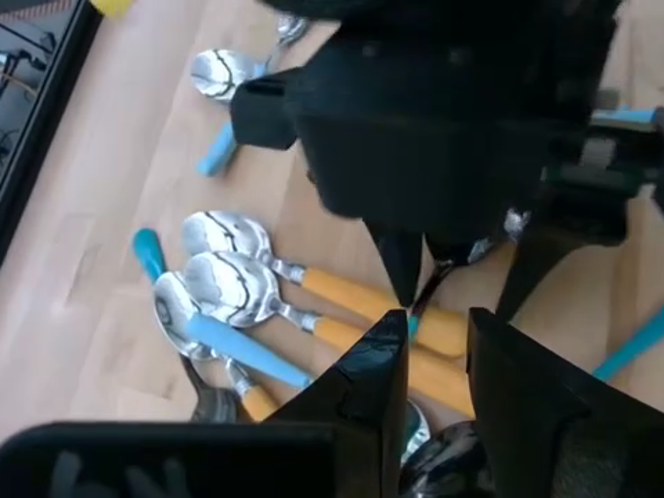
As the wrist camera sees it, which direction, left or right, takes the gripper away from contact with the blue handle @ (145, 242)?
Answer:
right
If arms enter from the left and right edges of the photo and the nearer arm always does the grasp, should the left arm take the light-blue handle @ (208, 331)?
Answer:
yes
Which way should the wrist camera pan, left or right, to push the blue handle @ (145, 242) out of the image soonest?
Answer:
right
